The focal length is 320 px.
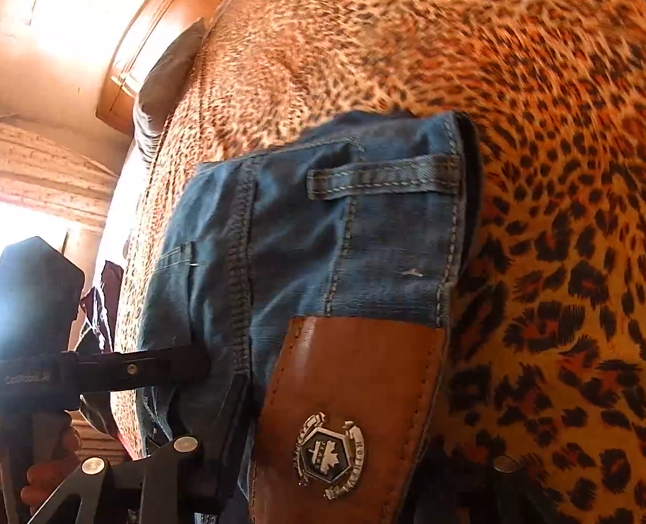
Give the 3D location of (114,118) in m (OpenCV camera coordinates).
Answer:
(-1.814, -1.376, 2.202)

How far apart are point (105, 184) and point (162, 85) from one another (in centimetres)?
248.3

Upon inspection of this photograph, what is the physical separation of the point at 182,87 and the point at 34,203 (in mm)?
2402

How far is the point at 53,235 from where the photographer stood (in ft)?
6.873

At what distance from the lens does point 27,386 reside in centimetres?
11.7

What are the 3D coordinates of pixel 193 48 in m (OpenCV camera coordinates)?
(-0.359, -0.659, 0.737)

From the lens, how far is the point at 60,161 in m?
2.095

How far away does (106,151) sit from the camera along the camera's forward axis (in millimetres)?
2475

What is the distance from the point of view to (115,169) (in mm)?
2570

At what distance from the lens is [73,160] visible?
2.201 metres

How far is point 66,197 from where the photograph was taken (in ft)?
6.991

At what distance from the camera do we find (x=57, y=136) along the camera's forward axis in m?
2.065

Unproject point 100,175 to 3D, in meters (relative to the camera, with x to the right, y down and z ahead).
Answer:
(-2.089, -0.914, 2.427)

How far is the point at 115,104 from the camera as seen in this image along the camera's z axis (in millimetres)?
2055
